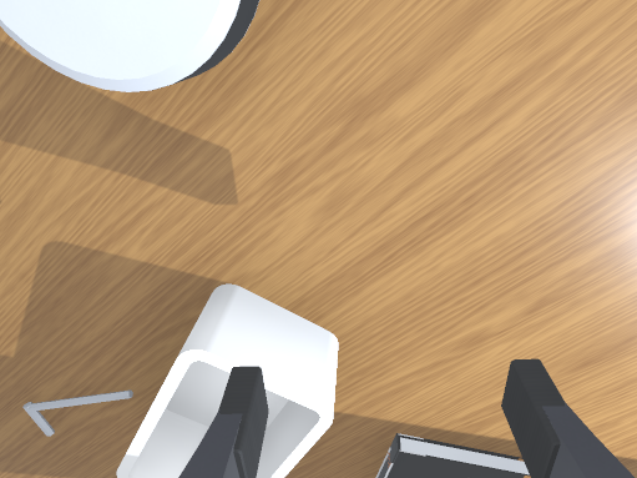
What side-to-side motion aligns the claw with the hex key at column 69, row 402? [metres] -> 0.173m left
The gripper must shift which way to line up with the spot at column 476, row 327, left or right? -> right
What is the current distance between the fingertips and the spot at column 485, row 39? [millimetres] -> approx. 126mm
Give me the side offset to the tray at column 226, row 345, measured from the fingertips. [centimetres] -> 6.1cm left
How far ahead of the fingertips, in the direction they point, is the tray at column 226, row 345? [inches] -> approx. 1.6in
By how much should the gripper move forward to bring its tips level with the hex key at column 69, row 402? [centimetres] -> approx. 8.3cm
